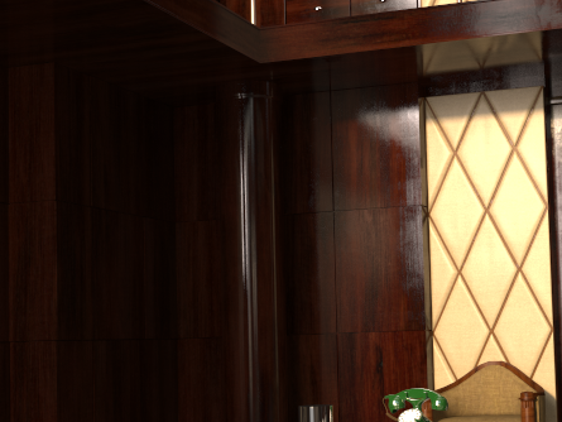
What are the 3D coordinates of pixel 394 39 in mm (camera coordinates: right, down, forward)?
(495, -742, 4872)

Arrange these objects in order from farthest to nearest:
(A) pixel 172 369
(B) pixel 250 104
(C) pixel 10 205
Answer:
1. (A) pixel 172 369
2. (B) pixel 250 104
3. (C) pixel 10 205

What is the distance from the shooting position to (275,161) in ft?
18.0

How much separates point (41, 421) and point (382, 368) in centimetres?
161

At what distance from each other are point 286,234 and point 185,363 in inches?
34.0

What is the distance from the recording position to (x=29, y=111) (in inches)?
201

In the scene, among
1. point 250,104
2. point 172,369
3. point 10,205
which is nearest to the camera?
point 10,205

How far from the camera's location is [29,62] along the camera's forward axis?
16.7 feet

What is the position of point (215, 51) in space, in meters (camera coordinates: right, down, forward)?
(-0.28, -0.69, 4.91)

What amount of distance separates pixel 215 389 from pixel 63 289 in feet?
3.73

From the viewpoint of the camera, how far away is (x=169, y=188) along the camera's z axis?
19.5 ft

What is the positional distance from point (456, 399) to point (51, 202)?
6.65 ft

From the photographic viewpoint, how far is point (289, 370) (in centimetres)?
561

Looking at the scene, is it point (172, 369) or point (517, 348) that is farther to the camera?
point (172, 369)

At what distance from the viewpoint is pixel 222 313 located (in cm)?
543

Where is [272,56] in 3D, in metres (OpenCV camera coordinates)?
(-0.04, -0.69, 5.10)

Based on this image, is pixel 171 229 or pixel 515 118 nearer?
pixel 515 118

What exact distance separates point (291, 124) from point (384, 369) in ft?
4.38

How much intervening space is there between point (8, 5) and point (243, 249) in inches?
65.2

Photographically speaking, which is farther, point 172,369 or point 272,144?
point 172,369

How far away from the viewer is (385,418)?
5387 millimetres

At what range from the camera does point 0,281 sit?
500 cm

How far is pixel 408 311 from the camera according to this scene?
5.39m
